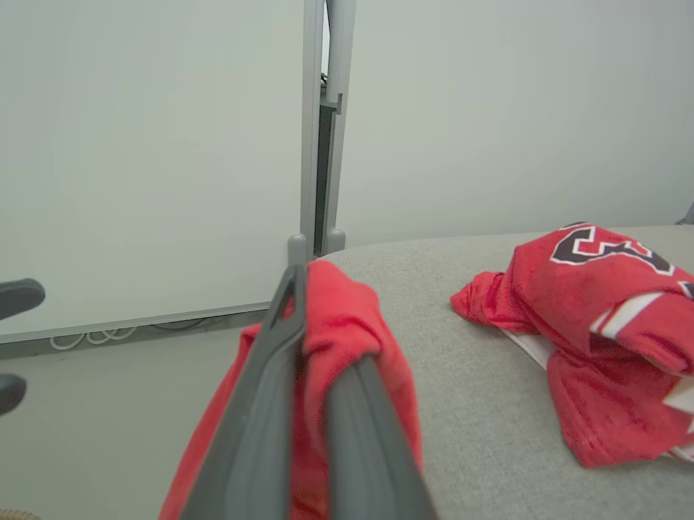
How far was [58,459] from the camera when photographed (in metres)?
0.502

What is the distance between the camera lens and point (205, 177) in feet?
1.903

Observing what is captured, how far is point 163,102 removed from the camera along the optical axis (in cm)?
50.4

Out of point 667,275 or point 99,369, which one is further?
point 99,369

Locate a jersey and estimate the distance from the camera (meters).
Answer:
(634, 318), 0.194 meters

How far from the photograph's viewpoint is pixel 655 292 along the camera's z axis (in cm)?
20.3

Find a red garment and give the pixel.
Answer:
(359, 318)

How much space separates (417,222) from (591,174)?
0.437 metres

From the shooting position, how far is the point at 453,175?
743 millimetres

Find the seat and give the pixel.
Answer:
(467, 411)

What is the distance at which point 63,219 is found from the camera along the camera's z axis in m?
0.535

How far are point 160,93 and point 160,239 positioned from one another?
246mm

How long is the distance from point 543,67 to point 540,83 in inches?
1.08

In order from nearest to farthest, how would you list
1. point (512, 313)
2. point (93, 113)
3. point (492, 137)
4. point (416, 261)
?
1. point (512, 313)
2. point (416, 261)
3. point (93, 113)
4. point (492, 137)

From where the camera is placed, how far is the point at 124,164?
1.730 ft

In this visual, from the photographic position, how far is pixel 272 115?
567 millimetres

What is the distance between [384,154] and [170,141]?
0.376m

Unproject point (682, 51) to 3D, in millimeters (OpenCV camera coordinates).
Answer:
(699, -434, 752)

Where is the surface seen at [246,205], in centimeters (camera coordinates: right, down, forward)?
(-18.4, -9.9, 63.0)
